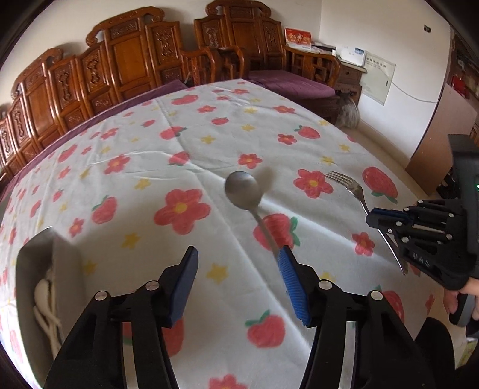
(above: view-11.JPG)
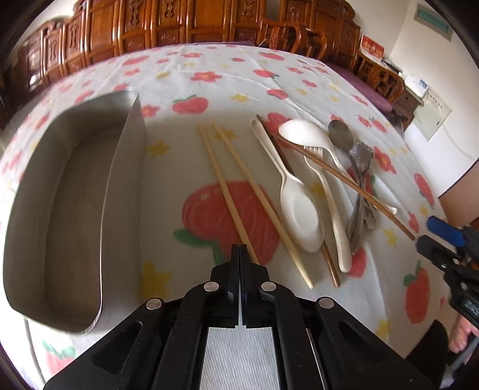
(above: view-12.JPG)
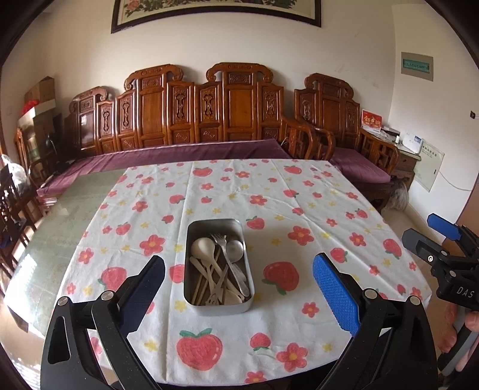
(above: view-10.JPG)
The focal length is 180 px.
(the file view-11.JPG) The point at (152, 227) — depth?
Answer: approx. 20.2 centimetres
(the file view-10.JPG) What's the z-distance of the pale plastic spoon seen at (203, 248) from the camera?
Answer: approx. 37.2 centimetres
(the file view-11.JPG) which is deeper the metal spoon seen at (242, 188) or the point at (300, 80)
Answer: the point at (300, 80)
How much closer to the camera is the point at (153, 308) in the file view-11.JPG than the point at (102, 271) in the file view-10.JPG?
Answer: 27.4 centimetres
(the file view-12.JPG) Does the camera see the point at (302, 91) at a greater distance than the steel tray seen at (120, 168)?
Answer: yes
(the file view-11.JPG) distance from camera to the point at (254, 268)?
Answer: approx. 17.3 centimetres
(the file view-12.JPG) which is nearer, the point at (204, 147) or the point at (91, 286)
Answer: the point at (91, 286)
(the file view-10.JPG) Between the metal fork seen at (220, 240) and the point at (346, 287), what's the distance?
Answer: approx. 34.3 centimetres
